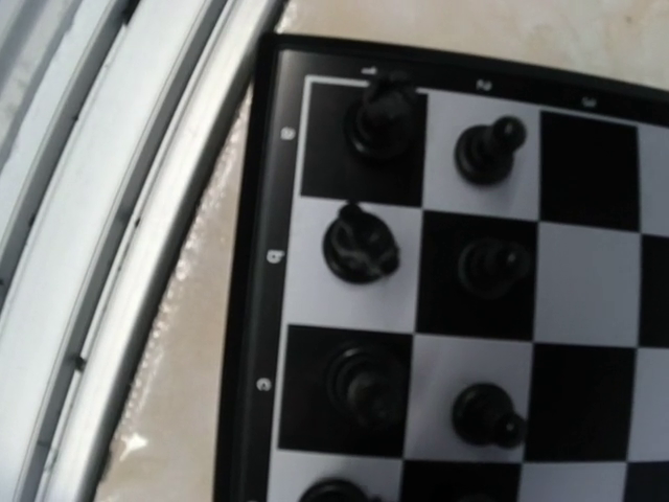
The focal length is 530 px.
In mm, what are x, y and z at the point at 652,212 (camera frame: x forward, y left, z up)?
(136, -91, 11)

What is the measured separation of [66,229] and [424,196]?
102mm

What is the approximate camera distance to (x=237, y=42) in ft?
0.501

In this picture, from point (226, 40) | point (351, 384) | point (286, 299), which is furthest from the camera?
point (226, 40)

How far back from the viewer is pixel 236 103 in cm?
15.3

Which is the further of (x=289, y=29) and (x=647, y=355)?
(x=289, y=29)

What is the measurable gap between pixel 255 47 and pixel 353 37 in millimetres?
30

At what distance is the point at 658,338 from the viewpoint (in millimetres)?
133

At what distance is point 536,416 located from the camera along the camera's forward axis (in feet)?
0.424

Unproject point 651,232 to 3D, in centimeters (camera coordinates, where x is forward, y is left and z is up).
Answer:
(13.6, -9.0, 0.5)

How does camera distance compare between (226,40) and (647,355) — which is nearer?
(647,355)

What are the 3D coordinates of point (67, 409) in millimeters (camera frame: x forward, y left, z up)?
(142, 76, -46)

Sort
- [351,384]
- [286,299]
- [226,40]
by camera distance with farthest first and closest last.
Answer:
[226,40] > [286,299] > [351,384]

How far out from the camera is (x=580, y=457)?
5.05 inches

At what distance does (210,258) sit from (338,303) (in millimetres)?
40

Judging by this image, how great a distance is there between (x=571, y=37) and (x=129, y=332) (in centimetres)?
16.4

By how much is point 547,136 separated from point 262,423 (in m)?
0.106

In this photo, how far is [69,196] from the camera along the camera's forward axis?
0.481 feet

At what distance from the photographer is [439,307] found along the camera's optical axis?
0.431 ft

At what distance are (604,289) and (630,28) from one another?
0.309 feet

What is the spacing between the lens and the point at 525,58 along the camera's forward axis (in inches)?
6.15

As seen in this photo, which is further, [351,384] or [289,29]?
[289,29]

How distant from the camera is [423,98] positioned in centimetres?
13.7
